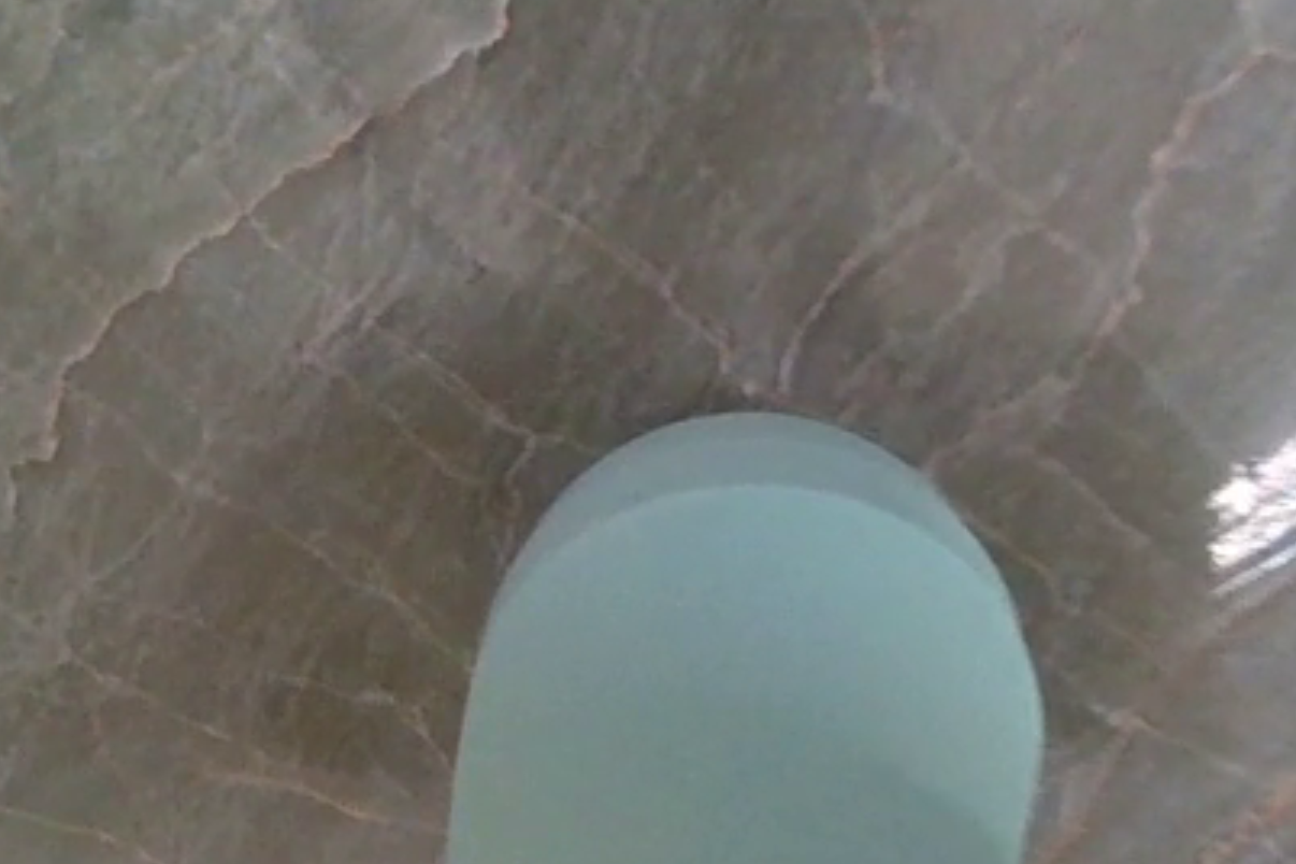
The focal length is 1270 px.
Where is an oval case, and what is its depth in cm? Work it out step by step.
Position in the image: (739, 791)
Edges: (458, 738), (1020, 857)
Apparent size = √((1020 - 458)² + (857 - 738)²) = 574 px
Actual size ≈ 3.9 cm
Depth = focal length × actual size / apparent size = 1270 × 3.9 / 574 = 8.6 cm
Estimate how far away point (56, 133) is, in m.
0.092
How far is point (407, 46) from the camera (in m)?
0.090
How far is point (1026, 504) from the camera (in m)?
0.105
